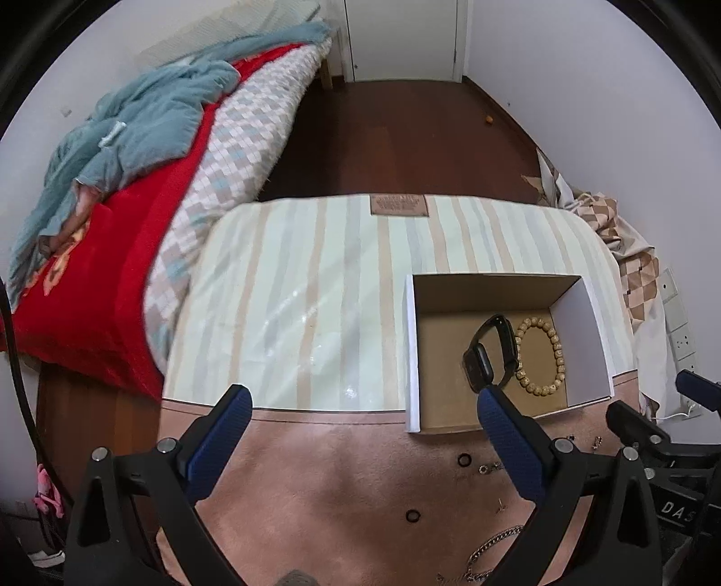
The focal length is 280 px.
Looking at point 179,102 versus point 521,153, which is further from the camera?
point 521,153

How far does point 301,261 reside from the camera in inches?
12.34

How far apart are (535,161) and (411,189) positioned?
0.749 m

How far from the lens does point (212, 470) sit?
6.7cm

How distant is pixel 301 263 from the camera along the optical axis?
12.28 inches

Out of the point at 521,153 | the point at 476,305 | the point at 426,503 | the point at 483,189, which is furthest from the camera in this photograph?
the point at 521,153

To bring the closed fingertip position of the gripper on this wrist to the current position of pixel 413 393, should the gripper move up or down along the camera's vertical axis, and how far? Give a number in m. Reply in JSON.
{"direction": "down", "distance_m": 0.023}

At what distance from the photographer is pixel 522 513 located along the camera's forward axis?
0.575 ft

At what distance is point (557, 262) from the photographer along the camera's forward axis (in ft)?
0.953

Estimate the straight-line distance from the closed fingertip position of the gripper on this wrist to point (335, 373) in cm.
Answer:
12.9

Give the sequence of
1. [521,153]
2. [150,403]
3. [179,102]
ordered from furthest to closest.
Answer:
[521,153], [150,403], [179,102]

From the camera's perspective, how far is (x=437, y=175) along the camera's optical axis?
1036 mm

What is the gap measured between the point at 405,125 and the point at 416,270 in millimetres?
1327

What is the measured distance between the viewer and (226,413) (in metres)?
0.084

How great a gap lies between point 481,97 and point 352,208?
6.300ft

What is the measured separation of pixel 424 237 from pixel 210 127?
0.538m

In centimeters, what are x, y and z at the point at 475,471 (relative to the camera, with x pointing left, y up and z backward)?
(-10.2, -15.1, -20.3)

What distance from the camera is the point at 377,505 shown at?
0.198 meters

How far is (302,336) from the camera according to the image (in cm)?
27.2

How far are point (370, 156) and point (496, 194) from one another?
1.891ft

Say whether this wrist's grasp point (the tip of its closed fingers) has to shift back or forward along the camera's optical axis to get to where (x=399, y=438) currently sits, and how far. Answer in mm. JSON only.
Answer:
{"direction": "forward", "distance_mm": 94}

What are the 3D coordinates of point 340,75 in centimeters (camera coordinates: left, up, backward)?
(17.4, 178.3, -157.3)

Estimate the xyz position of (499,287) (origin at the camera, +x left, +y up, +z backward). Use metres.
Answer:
(-0.122, 0.017, -0.226)

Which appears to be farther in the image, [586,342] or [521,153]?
[521,153]

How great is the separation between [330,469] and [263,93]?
85.1 cm

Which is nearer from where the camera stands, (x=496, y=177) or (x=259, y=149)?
(x=259, y=149)

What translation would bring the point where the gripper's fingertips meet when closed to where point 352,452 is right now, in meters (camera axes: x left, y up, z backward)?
(0.009, -0.095, -0.091)
